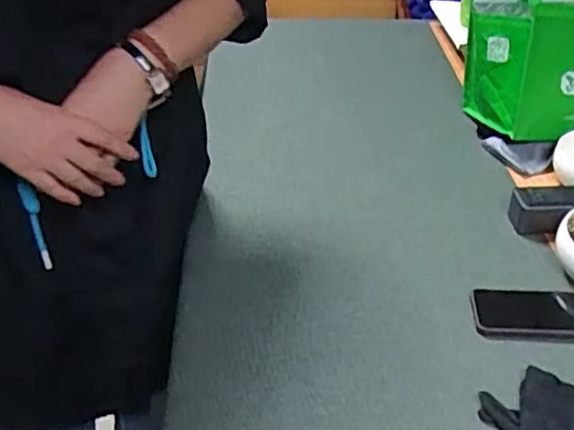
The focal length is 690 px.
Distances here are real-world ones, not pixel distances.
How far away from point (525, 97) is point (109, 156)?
0.658 m

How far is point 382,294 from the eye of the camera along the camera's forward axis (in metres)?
0.843

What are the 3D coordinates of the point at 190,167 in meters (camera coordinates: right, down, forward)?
(-0.121, -0.061, 0.883)

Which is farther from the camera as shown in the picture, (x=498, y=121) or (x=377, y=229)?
(x=498, y=121)

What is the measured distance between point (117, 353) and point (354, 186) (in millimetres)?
422

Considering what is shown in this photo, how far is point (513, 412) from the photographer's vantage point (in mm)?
695

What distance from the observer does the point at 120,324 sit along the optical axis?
0.928 meters

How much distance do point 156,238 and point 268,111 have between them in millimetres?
426

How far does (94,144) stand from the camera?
68.6 cm

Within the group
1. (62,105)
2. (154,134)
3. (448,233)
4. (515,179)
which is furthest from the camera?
(515,179)

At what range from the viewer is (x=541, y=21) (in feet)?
3.199

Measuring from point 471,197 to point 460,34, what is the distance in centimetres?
57.6

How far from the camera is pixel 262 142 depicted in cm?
115.1

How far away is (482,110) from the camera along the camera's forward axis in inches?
45.27

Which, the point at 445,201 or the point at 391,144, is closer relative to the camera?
the point at 445,201

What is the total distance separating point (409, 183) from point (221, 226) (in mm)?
309

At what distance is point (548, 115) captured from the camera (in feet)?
3.486

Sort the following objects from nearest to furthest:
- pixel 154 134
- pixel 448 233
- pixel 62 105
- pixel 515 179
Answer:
pixel 62 105 < pixel 154 134 < pixel 448 233 < pixel 515 179

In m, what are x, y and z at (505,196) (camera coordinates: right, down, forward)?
(0.334, -0.028, 1.024)

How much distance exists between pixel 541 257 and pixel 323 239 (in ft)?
0.972

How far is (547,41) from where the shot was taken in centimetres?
99.7

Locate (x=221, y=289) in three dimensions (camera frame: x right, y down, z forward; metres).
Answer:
(-0.080, 0.091, 0.862)

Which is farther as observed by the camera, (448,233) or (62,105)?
(448,233)
